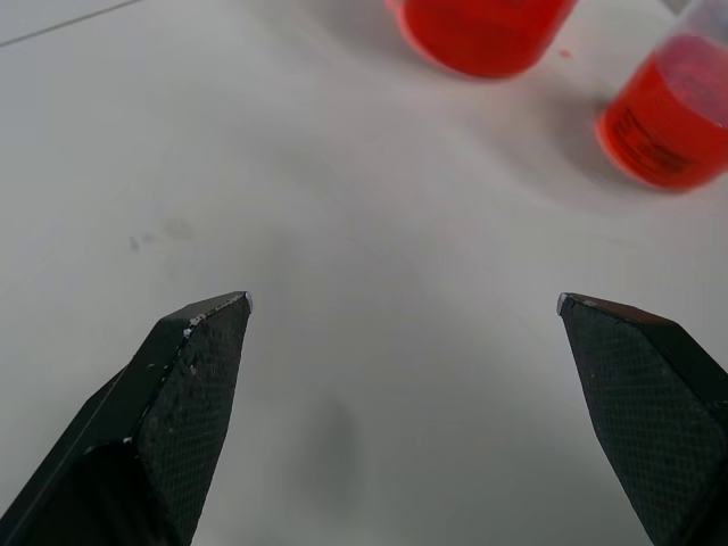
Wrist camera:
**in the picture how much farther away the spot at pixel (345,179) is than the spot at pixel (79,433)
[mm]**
130 mm.

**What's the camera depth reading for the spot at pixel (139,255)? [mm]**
160 mm.

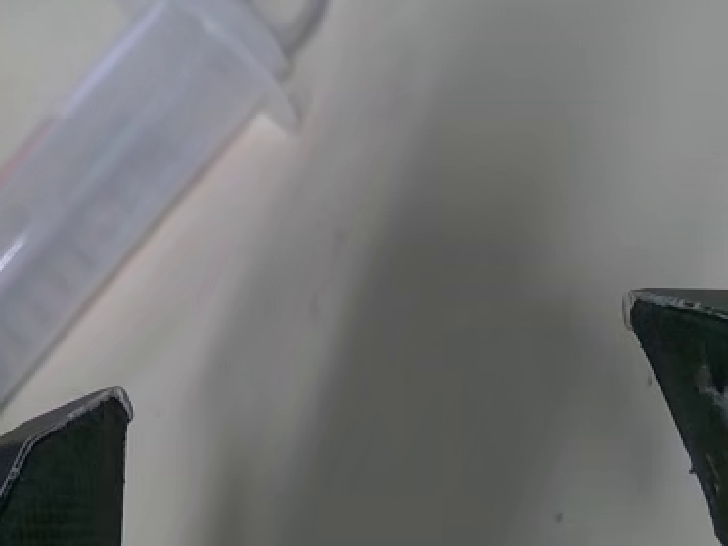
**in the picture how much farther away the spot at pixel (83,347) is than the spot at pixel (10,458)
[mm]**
105 mm.

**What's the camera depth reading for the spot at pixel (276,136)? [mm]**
198 mm.

